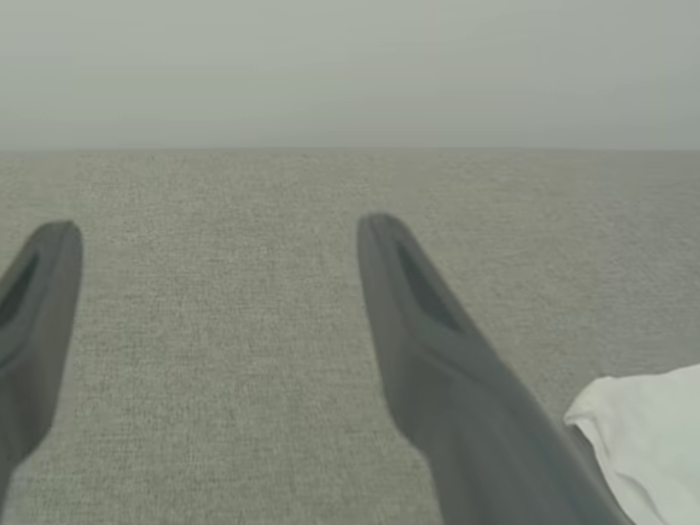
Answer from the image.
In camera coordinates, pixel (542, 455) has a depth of 7.0 centimeters.
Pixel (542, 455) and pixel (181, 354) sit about 21.2 centimeters from each other.
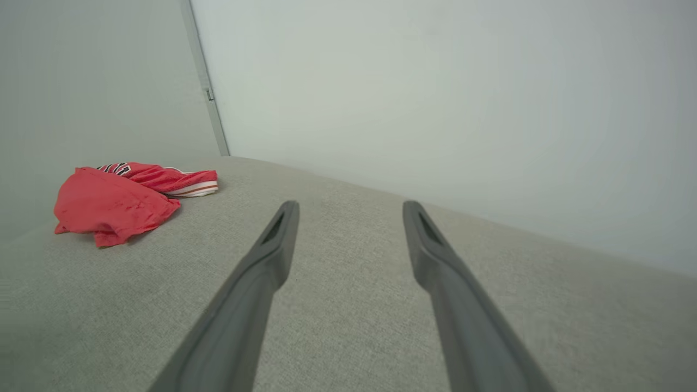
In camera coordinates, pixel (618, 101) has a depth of 36.9 centimeters.
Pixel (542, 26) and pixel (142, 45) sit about 85.0 centimeters from each other.
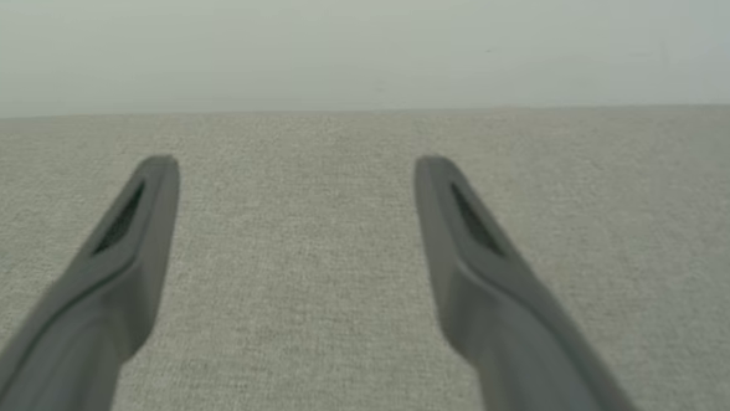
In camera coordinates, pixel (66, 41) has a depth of 60.1 centimeters.
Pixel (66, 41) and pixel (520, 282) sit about 64.6 centimeters from each other.
